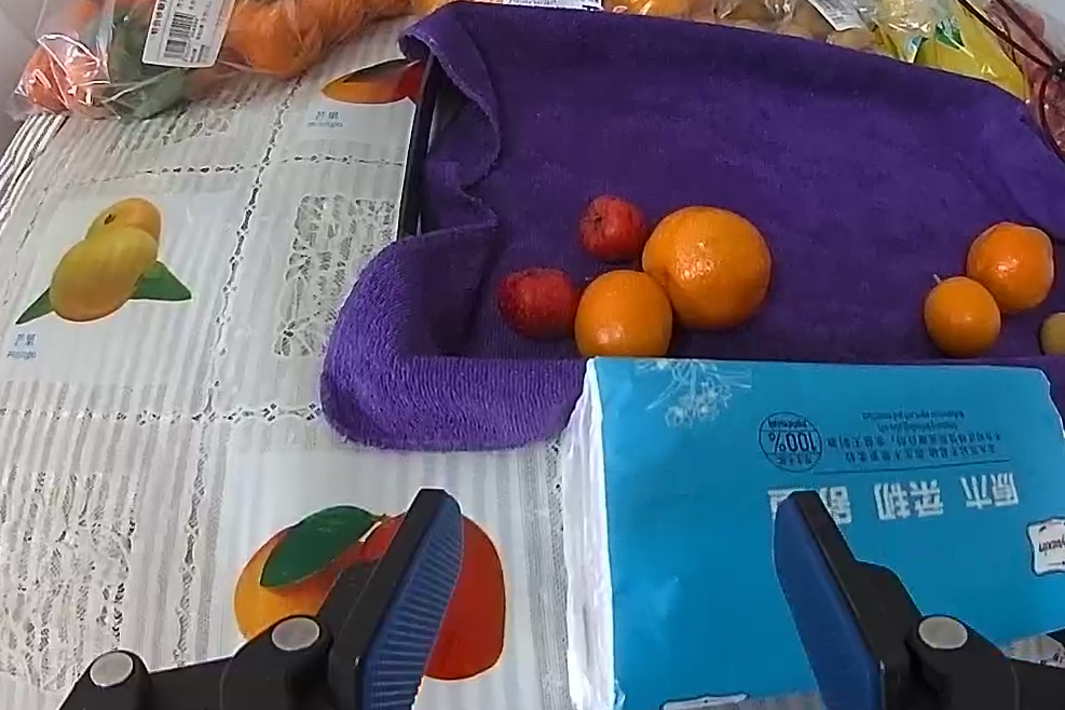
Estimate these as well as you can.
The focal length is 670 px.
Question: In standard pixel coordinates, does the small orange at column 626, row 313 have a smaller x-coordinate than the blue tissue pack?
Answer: Yes

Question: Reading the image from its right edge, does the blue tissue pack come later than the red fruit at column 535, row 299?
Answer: No

